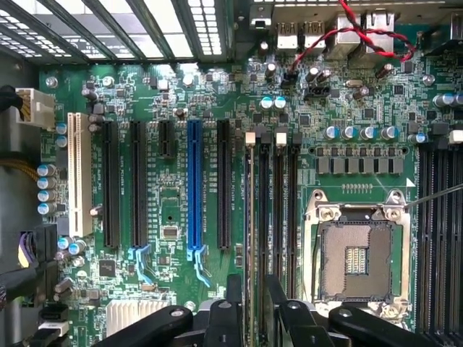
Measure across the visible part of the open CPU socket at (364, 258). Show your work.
Real size ≈ 7.7 cm
Endpoints: (304, 258), (409, 258)
Size in the image = 409 − 304 = 105 px
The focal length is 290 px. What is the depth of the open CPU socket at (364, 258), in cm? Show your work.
Distance = focal length × real size / size in the image = 290 × 7.7 / 105 = 21.3 cm
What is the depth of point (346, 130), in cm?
19.6
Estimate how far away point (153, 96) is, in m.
0.207
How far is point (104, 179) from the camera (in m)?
0.201
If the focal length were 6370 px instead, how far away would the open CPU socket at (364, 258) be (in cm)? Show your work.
Distance = focal length × real size / size in the image = 6370 × 7.7 / 105 = 467.1 cm
